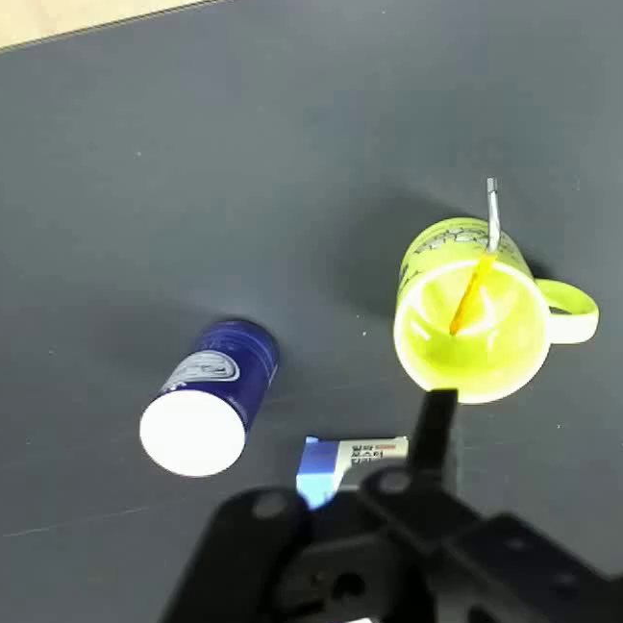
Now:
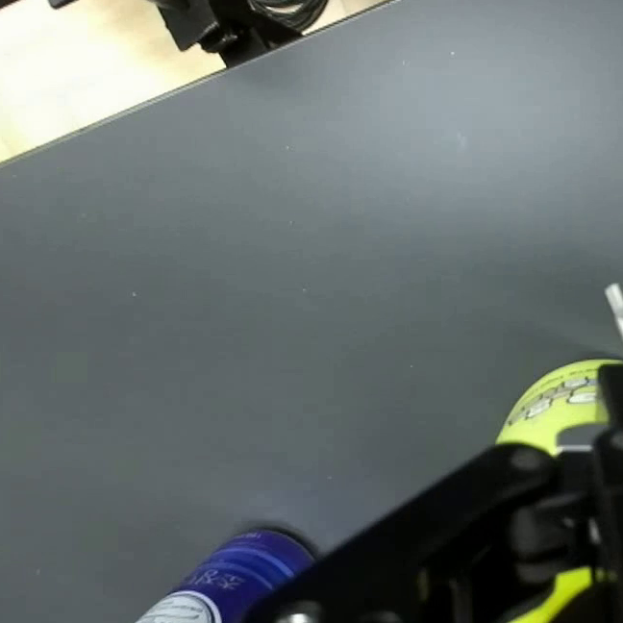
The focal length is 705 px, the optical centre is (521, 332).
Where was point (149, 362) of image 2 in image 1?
[151, 203]
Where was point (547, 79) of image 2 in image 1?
[445, 38]
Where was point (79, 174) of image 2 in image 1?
[97, 60]
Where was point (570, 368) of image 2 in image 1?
[450, 221]
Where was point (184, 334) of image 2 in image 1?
[180, 184]
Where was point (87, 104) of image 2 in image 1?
out of view
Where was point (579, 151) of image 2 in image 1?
[462, 87]
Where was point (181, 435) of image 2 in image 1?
[174, 254]
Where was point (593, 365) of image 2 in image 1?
[464, 220]
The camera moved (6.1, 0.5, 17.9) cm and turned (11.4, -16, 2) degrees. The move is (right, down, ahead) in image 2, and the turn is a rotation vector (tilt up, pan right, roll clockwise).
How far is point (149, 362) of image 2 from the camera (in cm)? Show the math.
In image 1: (151, 203)
Lens distortion: small
Corrected for the turn = (151, 203) rotated by (-11.4, 16, -2) degrees = (377, 359)
Parallax in x = 377 - 149 = 228 px
Pixels from centre = 377 - 521 = -144 px
Depth = (focal length × move right - pixels from centre × move ahead) / parallax = (705 × 6.1 - (-144) × 17.9) / 228 = (4300.5 - (-2577.6)) / 228 = 6878.1 / 228 = 30.2 cm
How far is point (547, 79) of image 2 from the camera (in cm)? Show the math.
In image 1: (445, 38)
Lens distortion: small
Corrected for the turn = (445, 38) rotated by (-11.4, 16, -2) degrees = (635, 190)
Parallax in y = 190 - 79 = 111 px
Pixels from centre = 190 - 332 = -142 px
Depth = (focal length × move down - pixels from centre × move ahead) / parallax = (705 × 0.5 - (-142) × 17.9) / 111 = (352.5 - (-2541.8)) / 111 = 2894.3 / 111 = 26.1 cm
